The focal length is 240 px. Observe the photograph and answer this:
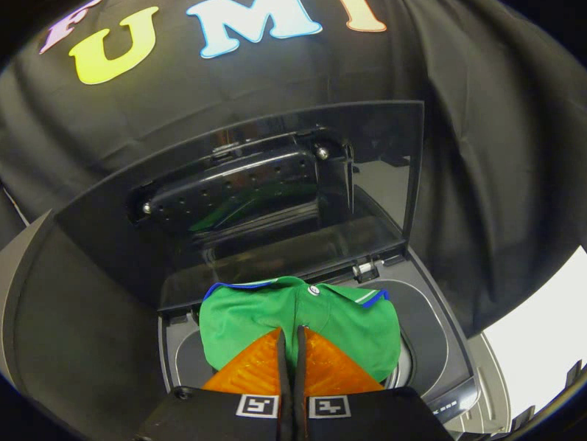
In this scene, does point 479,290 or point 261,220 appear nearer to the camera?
point 261,220

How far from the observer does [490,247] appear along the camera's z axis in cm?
61.4

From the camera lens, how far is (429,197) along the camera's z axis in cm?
86.3

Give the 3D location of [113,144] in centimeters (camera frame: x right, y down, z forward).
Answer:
(-56.4, -28.4, 56.2)

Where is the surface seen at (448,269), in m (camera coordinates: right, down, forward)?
(0.641, 0.221, 0.826)

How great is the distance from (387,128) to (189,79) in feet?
2.110

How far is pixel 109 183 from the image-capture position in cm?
15.7

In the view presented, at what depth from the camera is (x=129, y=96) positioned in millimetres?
499

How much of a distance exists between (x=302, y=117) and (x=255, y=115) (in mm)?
573

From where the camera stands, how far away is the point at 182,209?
0.617ft

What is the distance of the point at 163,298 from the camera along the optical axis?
0.284m

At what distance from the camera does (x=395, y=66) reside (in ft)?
2.064

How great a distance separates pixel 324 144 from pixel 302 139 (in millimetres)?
19

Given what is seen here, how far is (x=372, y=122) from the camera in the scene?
6.95 inches

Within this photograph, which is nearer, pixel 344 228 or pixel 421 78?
pixel 344 228

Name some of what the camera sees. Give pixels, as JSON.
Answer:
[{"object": "green shirt", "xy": [255, 314]}, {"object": "washing machine", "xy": [437, 330]}]

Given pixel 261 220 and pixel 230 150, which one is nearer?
pixel 230 150

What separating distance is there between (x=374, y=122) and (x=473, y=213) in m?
0.739
